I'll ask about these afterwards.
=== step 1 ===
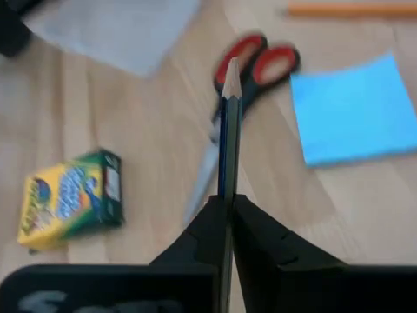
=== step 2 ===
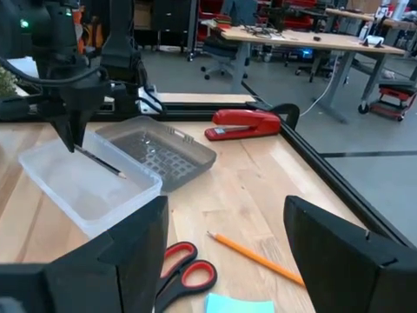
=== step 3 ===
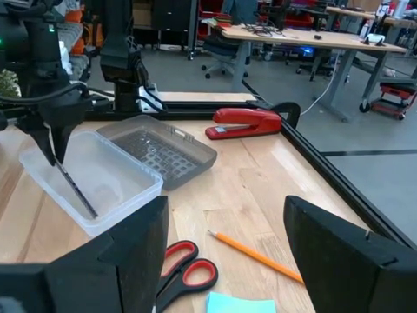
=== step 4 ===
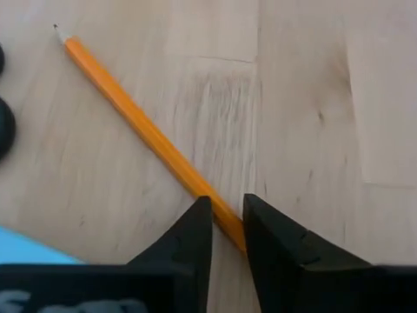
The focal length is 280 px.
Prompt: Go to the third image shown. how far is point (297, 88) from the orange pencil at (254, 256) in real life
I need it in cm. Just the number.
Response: 370

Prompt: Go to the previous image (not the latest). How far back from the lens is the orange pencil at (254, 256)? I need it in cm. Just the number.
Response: 37

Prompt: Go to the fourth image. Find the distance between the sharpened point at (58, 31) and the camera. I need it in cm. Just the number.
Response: 12

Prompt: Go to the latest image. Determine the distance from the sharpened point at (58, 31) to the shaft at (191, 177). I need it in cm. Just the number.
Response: 9

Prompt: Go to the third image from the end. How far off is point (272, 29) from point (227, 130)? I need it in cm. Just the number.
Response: 247

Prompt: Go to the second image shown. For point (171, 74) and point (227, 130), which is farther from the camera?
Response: point (171, 74)

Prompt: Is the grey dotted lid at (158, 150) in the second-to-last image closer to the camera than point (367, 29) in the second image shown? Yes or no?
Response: yes

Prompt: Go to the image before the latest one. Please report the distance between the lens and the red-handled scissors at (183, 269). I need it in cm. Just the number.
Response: 33

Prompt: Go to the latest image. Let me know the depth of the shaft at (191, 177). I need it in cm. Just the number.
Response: 11

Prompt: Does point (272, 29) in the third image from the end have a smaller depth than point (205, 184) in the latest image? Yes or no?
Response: no

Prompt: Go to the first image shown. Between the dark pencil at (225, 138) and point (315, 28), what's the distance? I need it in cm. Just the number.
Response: 21

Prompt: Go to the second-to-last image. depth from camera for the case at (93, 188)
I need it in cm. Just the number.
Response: 43

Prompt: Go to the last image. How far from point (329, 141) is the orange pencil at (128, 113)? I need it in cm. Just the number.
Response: 8

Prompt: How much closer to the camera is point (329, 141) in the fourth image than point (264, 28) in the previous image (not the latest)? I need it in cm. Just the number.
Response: 254

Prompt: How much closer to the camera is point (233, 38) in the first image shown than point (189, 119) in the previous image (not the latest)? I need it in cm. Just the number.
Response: 39

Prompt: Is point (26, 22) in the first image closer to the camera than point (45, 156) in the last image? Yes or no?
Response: no

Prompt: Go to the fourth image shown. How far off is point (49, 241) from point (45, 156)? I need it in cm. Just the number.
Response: 3

